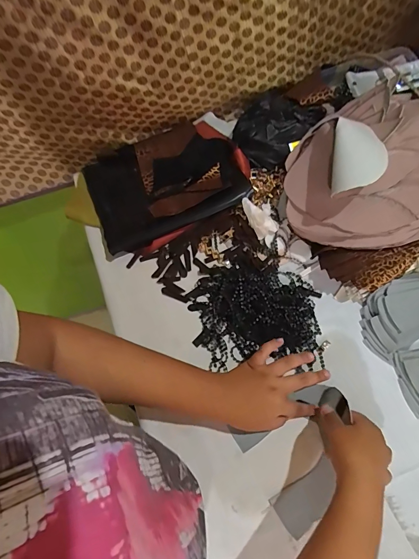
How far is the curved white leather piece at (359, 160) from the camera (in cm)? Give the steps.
Opposite edges: (342, 116), (342, 192)
Real span ~ 9.3 cm
Span in the image = 192 - 116 = 76 px
Focal length ~ 340 px
Depth = focal length * real span / span in the image = 340 * 9.3 / 76 = 41.6 cm
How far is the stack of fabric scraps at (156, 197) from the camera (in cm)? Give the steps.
Opposite edges: (95, 214), (240, 150)
Real span ~ 26.9 cm
Span in the image = sqrt((240 - 95)**2 + (214 - 150)**2) = 158 px
Depth = focal length * real span / span in the image = 340 * 26.9 / 158 = 57.9 cm
